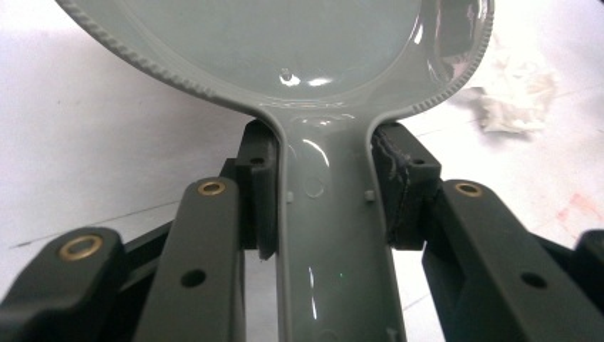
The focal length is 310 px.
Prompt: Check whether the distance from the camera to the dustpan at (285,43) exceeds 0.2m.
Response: no

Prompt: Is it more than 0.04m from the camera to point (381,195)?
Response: yes

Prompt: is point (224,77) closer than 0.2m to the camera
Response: yes

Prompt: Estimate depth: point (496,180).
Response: approximately 0.224m

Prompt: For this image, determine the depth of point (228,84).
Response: approximately 0.107m

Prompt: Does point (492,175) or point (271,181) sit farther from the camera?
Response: point (492,175)

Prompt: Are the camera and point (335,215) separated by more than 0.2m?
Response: no

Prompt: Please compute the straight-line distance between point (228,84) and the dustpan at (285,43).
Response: approximately 0.030m

